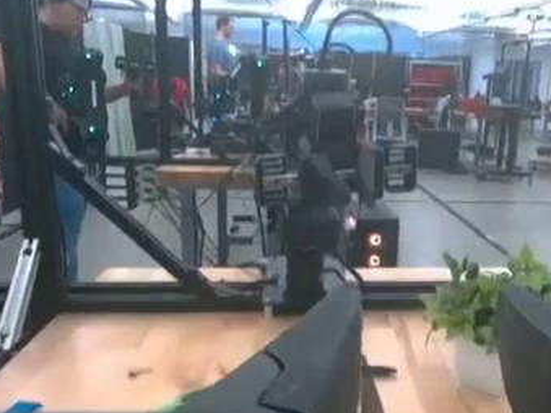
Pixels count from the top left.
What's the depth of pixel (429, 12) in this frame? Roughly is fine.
4445mm
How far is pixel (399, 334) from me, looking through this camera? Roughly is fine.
700mm
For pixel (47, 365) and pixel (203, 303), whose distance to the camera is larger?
pixel (203, 303)
